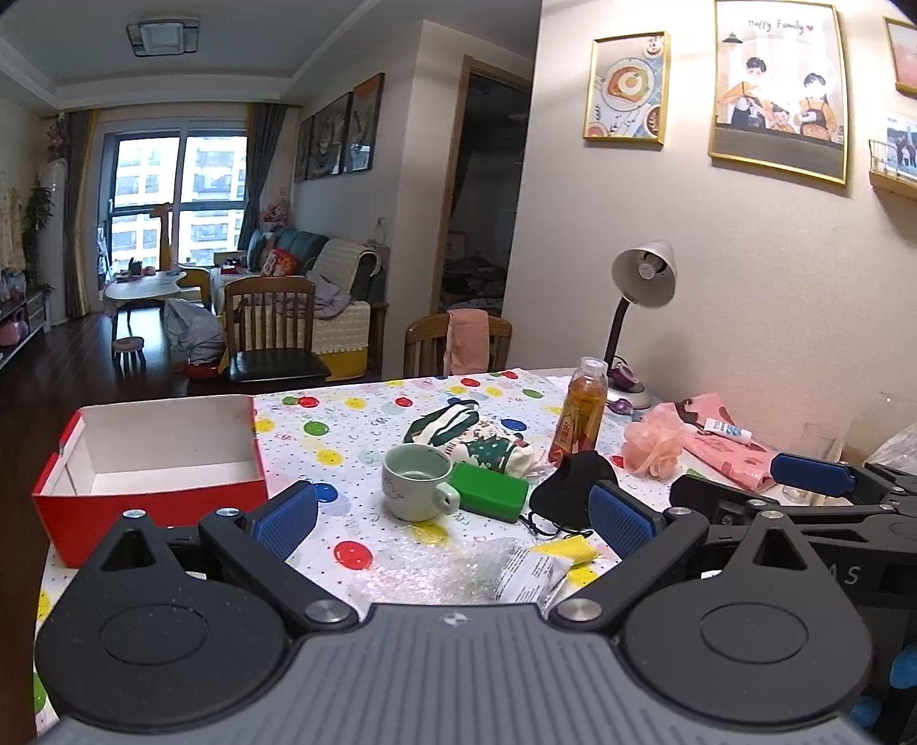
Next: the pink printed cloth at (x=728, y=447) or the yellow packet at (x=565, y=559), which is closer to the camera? the yellow packet
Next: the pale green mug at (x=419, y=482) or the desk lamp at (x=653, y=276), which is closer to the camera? the pale green mug
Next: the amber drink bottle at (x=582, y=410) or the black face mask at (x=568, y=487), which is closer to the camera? the black face mask
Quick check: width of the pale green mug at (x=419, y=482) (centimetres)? 8.3 cm
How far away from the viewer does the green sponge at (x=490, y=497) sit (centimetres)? 54.8 cm
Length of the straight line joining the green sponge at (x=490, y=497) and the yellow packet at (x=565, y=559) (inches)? 5.4 in
